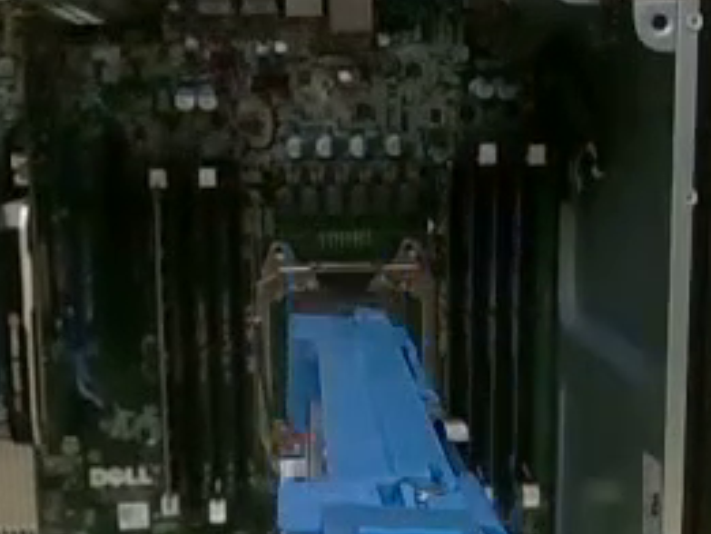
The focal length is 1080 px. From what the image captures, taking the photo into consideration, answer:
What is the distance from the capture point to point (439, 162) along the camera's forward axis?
0.461 meters

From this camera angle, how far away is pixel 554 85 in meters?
0.454

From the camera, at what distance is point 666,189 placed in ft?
1.098

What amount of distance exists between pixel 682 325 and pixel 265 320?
18.9 centimetres

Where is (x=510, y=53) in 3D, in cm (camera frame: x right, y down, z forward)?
(6.5, -9.0, 45.8)

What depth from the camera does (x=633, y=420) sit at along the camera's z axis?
0.393m

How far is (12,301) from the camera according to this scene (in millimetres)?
385

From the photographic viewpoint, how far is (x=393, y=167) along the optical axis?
1.509 feet

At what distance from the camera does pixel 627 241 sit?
0.383m

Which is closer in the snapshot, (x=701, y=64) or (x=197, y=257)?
(x=701, y=64)

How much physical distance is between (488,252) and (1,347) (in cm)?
21.3

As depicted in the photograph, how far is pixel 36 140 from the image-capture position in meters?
0.434

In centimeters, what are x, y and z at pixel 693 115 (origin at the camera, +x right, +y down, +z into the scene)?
(10.0, -4.5, 32.6)

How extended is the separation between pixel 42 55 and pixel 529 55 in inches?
7.96

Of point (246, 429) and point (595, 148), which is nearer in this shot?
point (595, 148)

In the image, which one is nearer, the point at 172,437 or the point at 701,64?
the point at 701,64

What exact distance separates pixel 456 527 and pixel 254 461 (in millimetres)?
353

